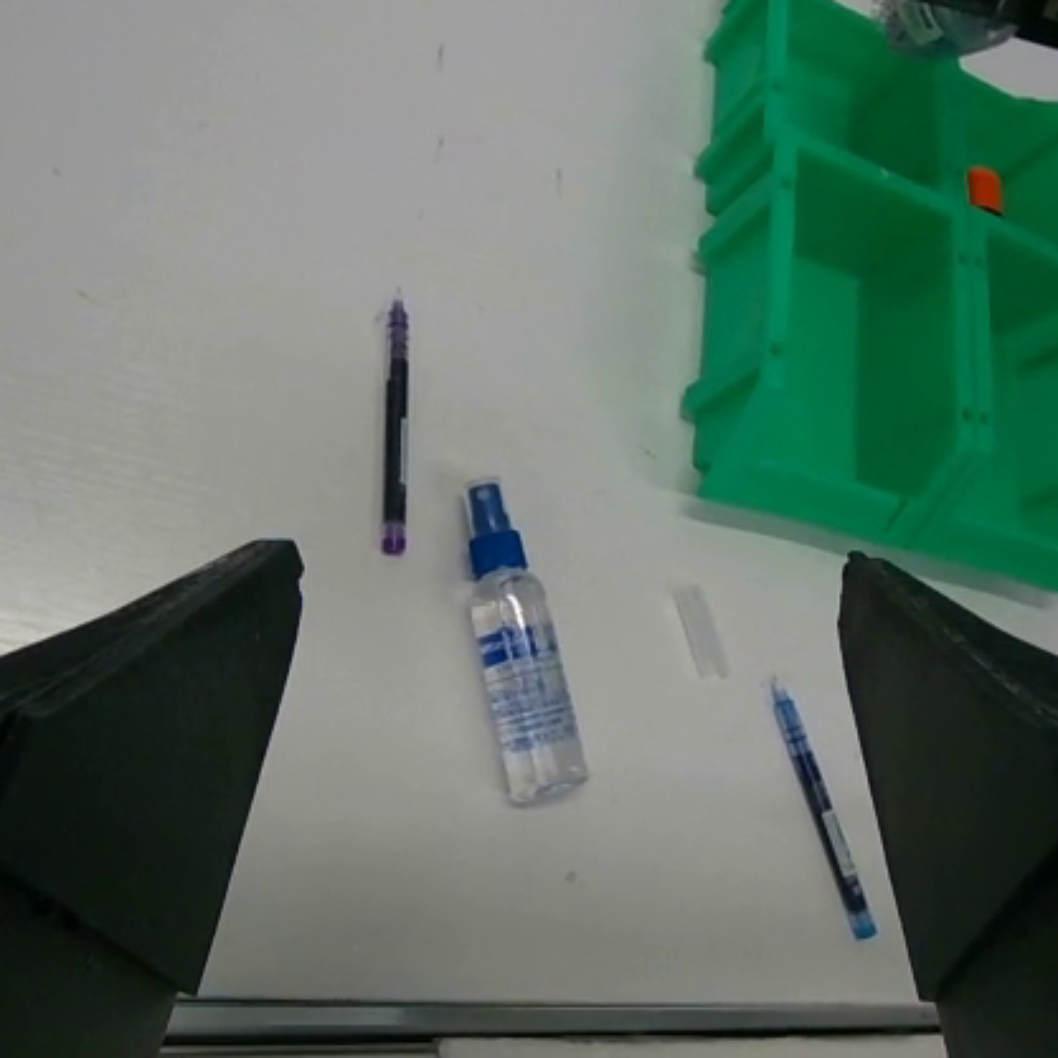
How wide must the gripper open to fit around the blue-capped bottle located at [518, 653]?
Answer:
My estimate is 3.2 cm.
which is deeper the tray located at [909, 511] or the blue-capped bottle located at [518, 653]
Answer:
The tray, it's more distant.
How long is the blue-capped bottle located at [518, 653] at its longest point?
Answer:
Around 13.3 cm long.
how far between the blue pen located at [820, 808] and the tray located at [909, 511]
Answer:
Straight line: 14.8 cm.
What's the distance from my viewpoint to the blue pen located at [820, 808]?
Answer:
The depth is 46.2 cm.
Straight-line distance, the blue-capped bottle located at [518, 653] to the black pen located at [399, 424]?
Answer:
About 10.9 cm, straight-line.
